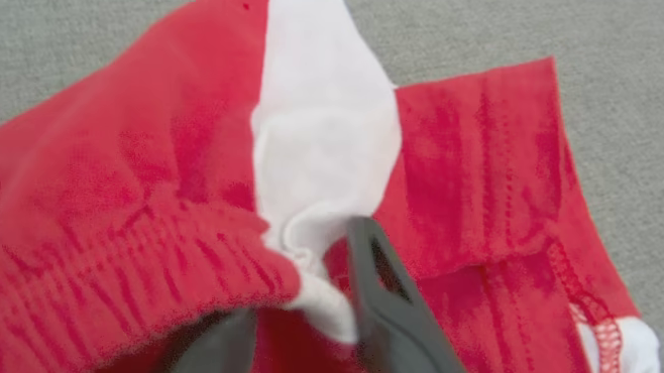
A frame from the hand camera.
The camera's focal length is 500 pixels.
z offset pixel [621, 124] from pixel [116, 11] - 3.4 centimetres
z offset pixel [471, 65] from pixel [454, 295] - 7.9 centimetres
z offset pixel [659, 173] from pixel [513, 344] - 8.0 centimetres
